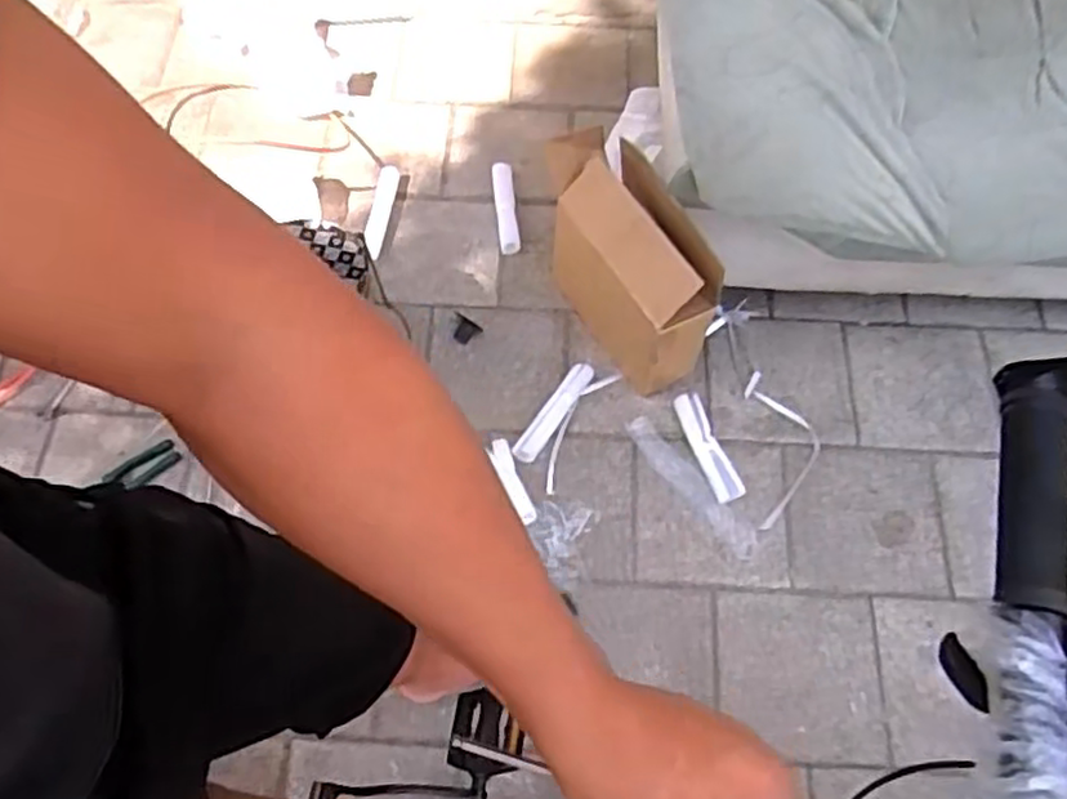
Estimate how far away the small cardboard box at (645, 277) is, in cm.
139.0
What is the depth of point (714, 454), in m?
1.39
